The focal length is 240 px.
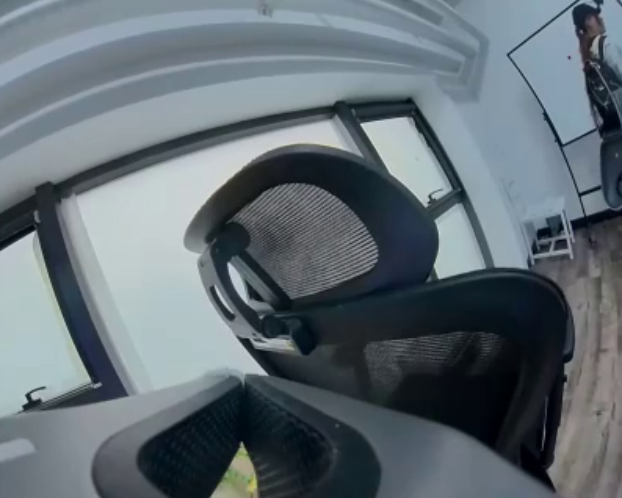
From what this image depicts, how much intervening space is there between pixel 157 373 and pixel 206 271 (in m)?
0.83

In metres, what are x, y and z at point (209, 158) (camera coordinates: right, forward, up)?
(-0.464, 1.010, 0.438)

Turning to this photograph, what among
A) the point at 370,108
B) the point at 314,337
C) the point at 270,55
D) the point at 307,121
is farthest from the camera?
the point at 370,108

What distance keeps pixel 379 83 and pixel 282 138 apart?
2.511 feet

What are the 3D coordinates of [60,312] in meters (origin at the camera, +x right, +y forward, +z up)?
(-0.943, 0.561, -0.247)

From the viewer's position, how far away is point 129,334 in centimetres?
70.3

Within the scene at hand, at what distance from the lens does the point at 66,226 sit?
61.5 cm

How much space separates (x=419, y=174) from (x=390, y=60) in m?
0.80

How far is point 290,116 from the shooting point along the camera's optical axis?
1231 millimetres

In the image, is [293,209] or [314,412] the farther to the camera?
[293,209]

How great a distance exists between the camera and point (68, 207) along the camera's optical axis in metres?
0.64

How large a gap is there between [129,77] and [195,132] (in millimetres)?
383

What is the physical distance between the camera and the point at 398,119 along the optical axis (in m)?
1.74

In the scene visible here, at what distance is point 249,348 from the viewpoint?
1.553ft

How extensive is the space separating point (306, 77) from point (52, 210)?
1.26 m

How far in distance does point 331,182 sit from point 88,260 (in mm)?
1007

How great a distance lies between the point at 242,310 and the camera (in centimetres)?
22.2

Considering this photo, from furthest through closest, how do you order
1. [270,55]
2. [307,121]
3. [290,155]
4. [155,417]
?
[307,121]
[270,55]
[290,155]
[155,417]

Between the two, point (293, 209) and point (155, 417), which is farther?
point (293, 209)

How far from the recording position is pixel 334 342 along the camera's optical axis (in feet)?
0.75

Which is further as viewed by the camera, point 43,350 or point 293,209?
point 43,350

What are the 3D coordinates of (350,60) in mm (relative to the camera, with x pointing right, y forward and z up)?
(274, 1171, 1050)

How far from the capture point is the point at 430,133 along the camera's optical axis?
182.0 cm
